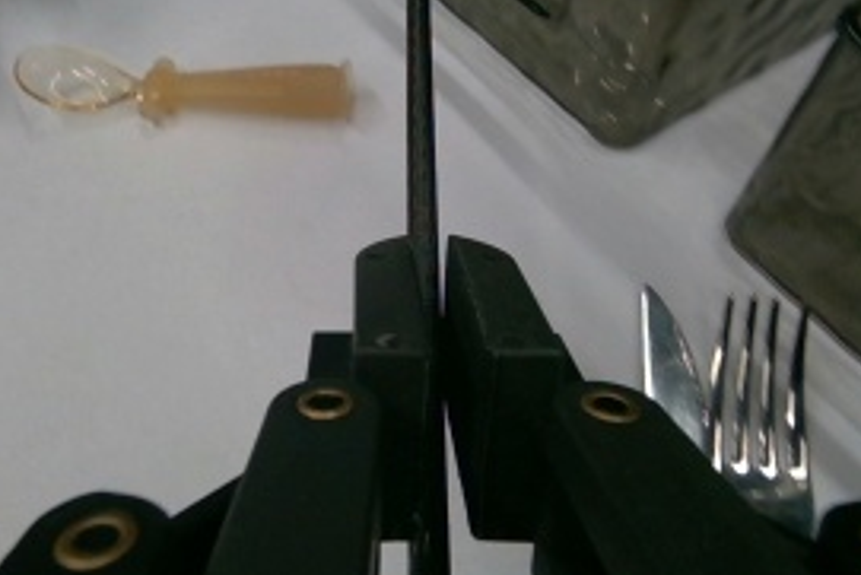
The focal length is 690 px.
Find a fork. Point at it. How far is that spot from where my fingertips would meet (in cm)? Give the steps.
Where the fingertips would meet: at (413, 282), depth ≈ 11.2 cm
Fork: at (757, 424), depth ≈ 17.3 cm
Forward = object depth - fingertip depth = 17.3 - 11.2 = 6.1 cm
Right of the fingertips ≈ 9.2 cm
Down from the fingertips ≈ 3.9 cm
Distance = sqrt(forward^2 + right^2 + down^2) = sqrt(6.1^2 + 9.2^2 + 3.9^2) = 11.7 cm
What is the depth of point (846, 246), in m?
0.165
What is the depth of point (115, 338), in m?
0.210
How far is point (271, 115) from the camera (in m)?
0.254
